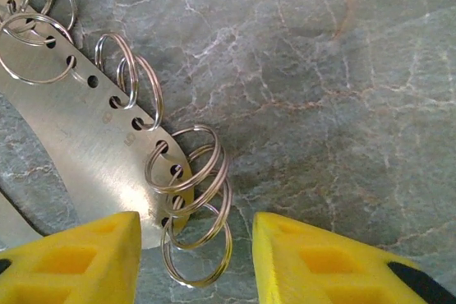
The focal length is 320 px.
Seen from the wrist camera, the flat silvery plate at (86, 133) is offset from the fingertips by 4 centimetres to the left.
Seen from the camera, the flat silvery plate at (86, 133) lies at a depth of 11 centimetres.
